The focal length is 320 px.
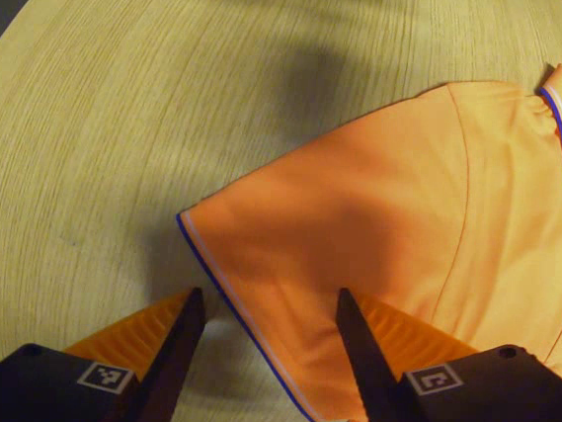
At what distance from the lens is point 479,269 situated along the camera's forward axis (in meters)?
0.151

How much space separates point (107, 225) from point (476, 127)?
0.215 metres

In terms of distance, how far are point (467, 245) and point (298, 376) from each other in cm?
12.1

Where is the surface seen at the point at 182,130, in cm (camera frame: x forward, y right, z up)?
(15.1, -5.1, 4.5)

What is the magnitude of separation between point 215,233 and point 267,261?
0.029 meters

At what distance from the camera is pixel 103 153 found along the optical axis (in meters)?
0.150

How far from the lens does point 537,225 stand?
0.142 metres

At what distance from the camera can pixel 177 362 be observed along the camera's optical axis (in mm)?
107

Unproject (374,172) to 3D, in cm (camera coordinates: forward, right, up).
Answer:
(15.1, 4.7, 2.1)

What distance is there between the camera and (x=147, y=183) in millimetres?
151

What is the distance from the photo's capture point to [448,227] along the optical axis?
5.99 inches

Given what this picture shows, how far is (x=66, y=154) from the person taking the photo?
150 millimetres

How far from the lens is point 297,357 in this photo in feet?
0.496

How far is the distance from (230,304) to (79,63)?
18.6cm

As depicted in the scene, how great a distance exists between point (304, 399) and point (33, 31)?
343 millimetres

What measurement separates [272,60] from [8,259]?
0.728 feet

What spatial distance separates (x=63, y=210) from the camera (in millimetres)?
150

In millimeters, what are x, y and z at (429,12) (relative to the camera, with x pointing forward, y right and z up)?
(151, 101, 142)
